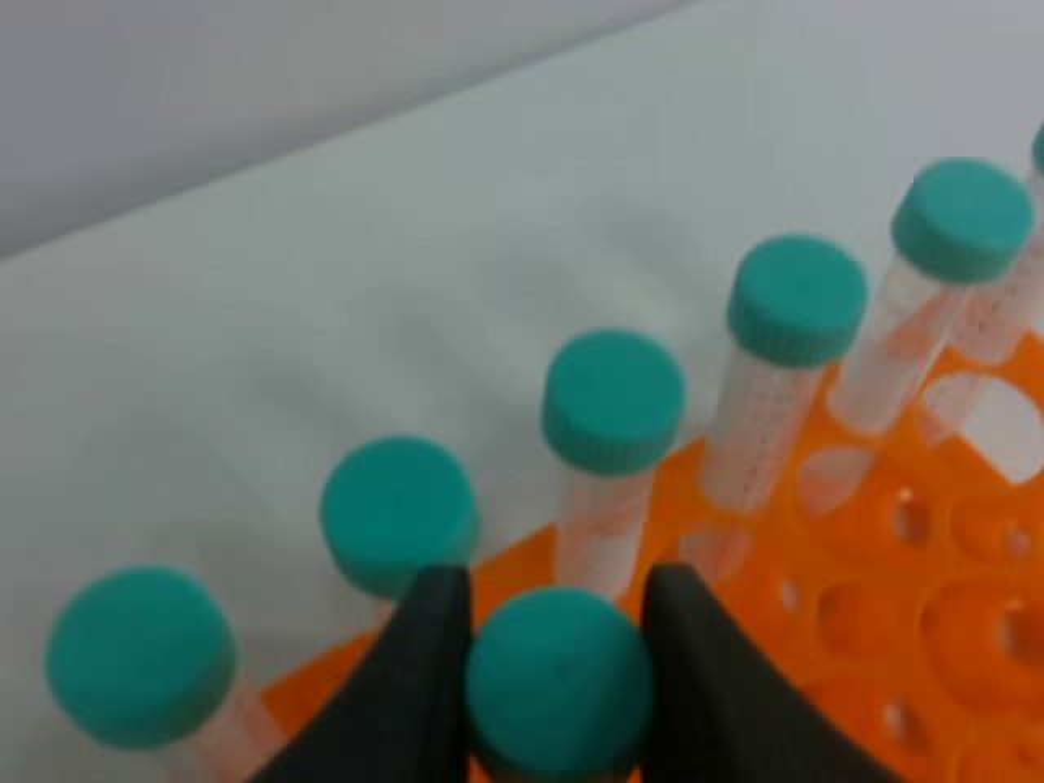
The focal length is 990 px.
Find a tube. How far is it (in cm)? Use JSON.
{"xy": [560, 684], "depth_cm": 10.3}
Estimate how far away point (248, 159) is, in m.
0.35
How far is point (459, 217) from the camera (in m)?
0.32
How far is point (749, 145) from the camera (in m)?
0.34
